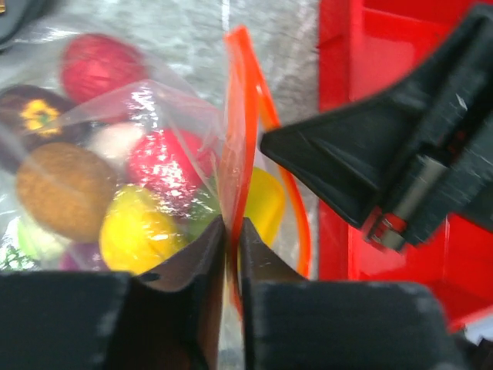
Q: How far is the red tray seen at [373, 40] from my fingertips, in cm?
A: approx. 35.4 cm
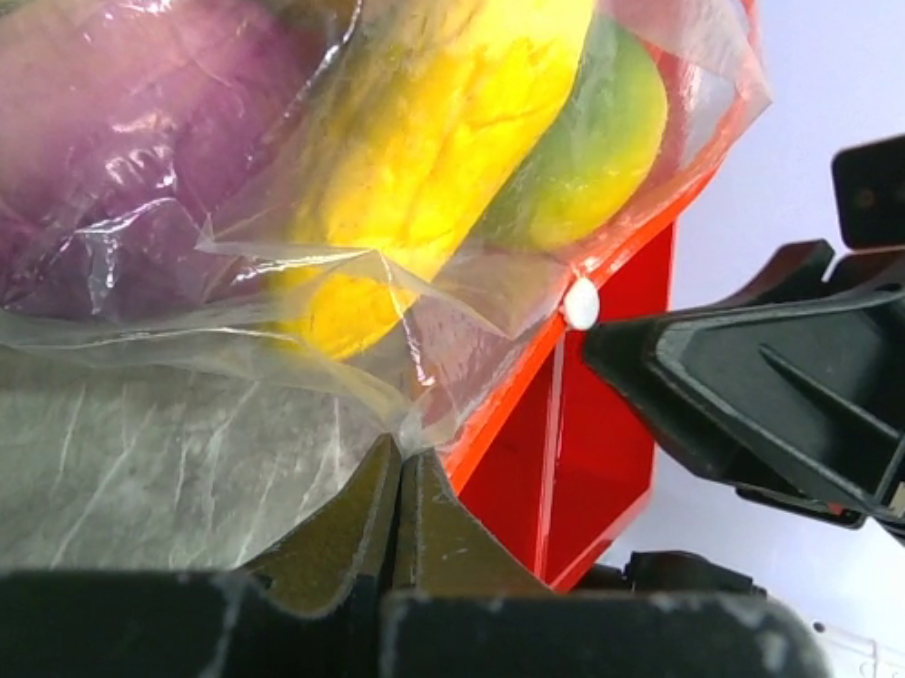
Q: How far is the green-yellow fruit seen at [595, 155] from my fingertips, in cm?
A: approx. 9.8 cm
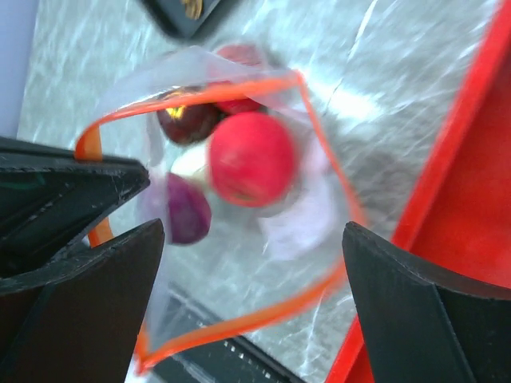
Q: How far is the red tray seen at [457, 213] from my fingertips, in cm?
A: approx. 21.5 cm
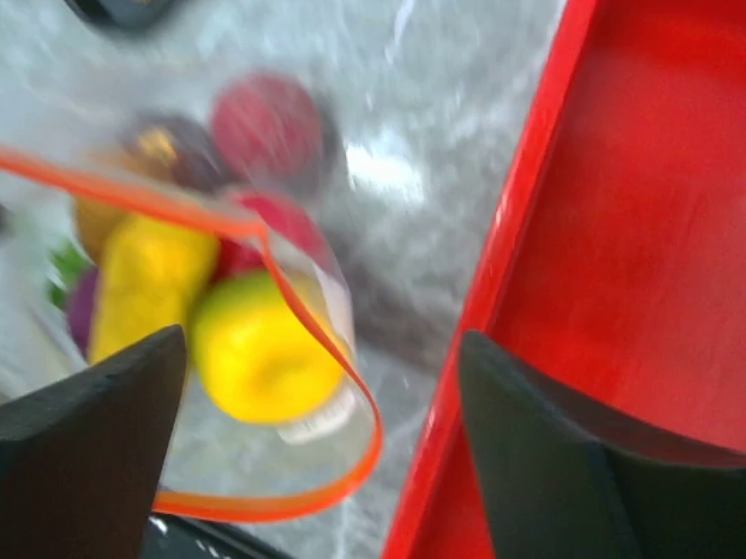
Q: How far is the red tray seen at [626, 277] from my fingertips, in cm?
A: approx. 25.4 cm
